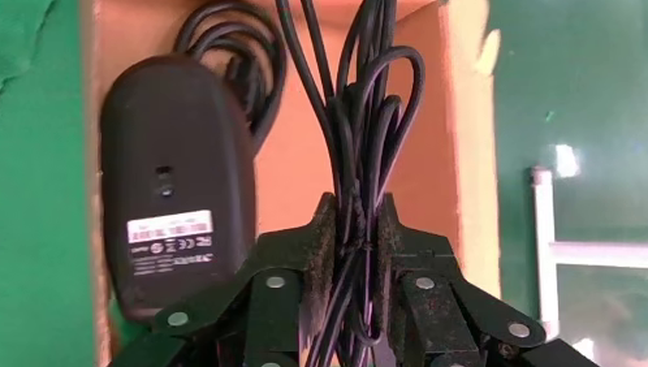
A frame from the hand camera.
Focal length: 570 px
<question>Does the photo show a mouse?</question>
<answer>yes</answer>
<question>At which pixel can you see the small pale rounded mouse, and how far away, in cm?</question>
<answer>I can't see the small pale rounded mouse here.</answer>
